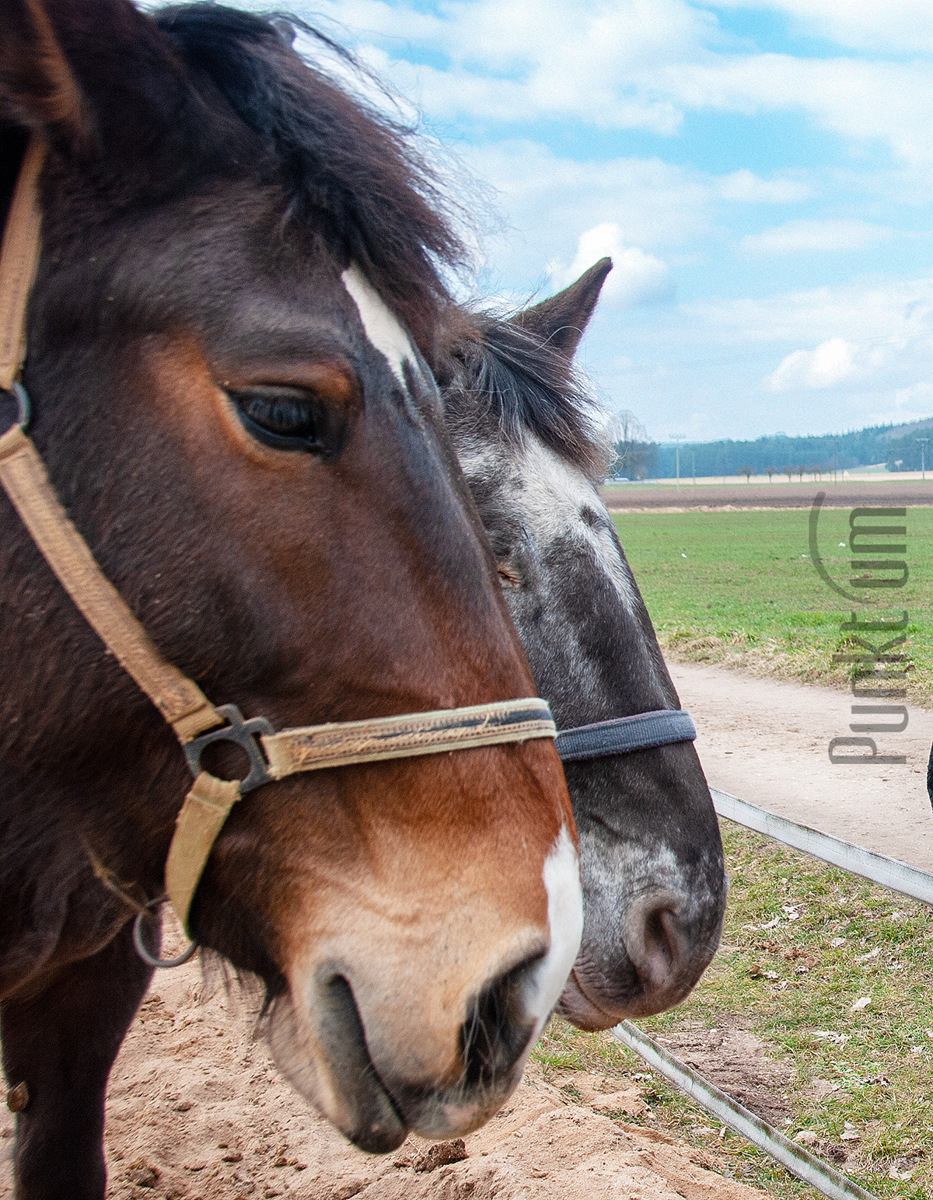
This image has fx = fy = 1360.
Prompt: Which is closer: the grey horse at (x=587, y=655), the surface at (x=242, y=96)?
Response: Out of the grey horse at (x=587, y=655) and the surface at (x=242, y=96), closest to the camera is the surface at (x=242, y=96).

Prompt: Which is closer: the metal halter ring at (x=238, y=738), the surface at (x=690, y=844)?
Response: Out of the metal halter ring at (x=238, y=738) and the surface at (x=690, y=844), closest to the camera is the metal halter ring at (x=238, y=738).

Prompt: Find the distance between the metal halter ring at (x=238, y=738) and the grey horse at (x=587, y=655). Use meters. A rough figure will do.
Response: The straight-line distance between the metal halter ring at (x=238, y=738) and the grey horse at (x=587, y=655) is 0.51 m.

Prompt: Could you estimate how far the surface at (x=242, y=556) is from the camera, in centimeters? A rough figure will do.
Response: The surface at (x=242, y=556) is at a depth of 68 cm.

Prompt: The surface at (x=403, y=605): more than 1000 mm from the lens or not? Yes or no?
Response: No.

